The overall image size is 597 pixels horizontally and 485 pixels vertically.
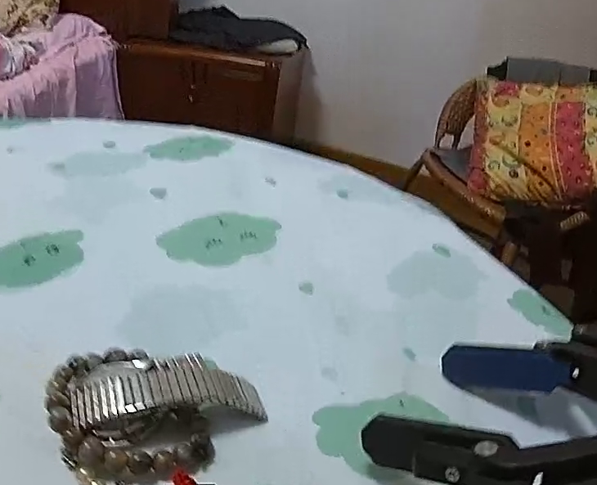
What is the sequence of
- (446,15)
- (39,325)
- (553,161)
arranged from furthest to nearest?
(446,15)
(553,161)
(39,325)

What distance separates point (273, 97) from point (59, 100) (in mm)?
612

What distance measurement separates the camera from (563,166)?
0.94 meters

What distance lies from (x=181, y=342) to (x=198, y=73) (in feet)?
4.66

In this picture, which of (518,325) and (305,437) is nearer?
(305,437)

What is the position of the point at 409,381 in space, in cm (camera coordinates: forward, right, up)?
(21.3, 5.0, -5.8)

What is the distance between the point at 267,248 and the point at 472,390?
0.13 meters

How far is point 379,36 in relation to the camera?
1716 millimetres

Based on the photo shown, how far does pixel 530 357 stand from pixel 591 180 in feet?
2.88

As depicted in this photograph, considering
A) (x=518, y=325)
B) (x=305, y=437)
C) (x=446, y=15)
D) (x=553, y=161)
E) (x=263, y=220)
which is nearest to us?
(x=305, y=437)

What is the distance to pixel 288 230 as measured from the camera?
0.976 ft

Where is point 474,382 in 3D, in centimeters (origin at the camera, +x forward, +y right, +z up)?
(21.0, 8.1, -5.7)

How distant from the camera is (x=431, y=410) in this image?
0.656ft

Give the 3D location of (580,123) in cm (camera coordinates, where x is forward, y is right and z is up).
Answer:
(97.1, 62.8, 29.7)

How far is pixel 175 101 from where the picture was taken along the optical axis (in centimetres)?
154.1

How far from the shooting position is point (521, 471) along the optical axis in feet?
0.38

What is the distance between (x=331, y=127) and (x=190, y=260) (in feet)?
5.65

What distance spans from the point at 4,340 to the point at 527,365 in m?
0.23

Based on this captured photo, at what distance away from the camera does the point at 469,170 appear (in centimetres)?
107.3

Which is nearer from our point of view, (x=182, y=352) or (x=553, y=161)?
(x=182, y=352)

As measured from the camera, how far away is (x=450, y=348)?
219mm

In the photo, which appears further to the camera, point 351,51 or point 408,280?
point 351,51

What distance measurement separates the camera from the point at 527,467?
0.12m
